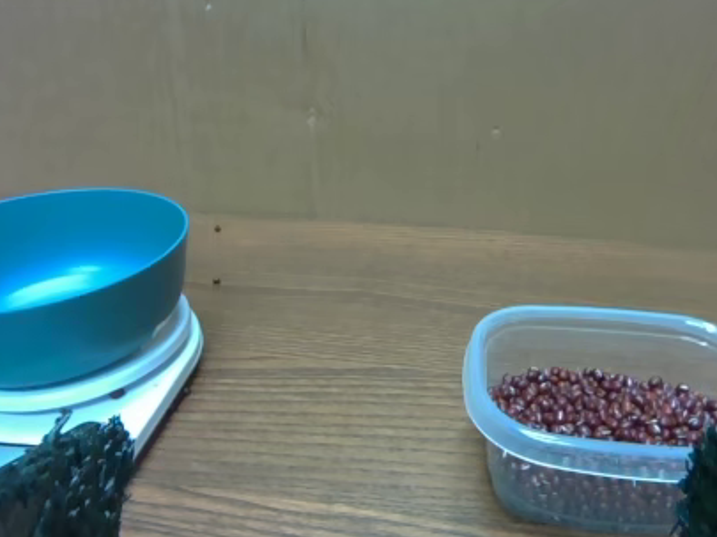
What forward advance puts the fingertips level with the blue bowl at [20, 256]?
approximately 28.6 cm

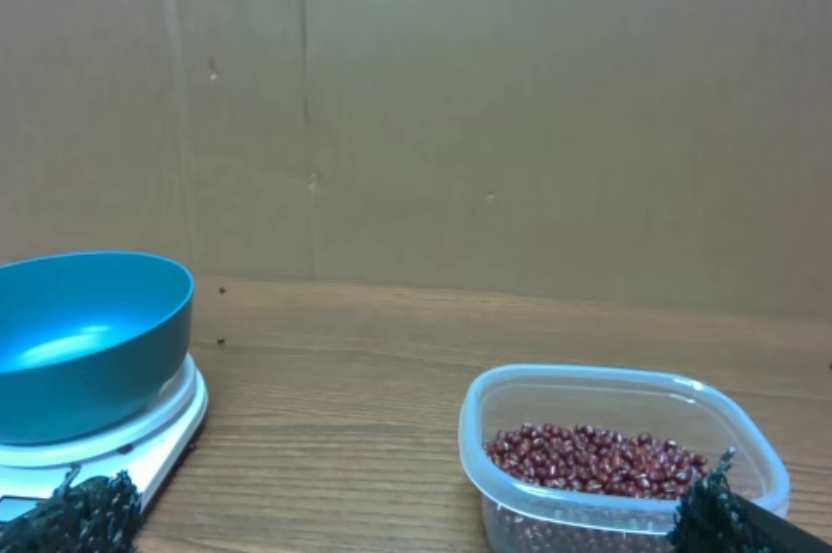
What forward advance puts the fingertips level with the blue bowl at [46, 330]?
approximately 28.7 cm

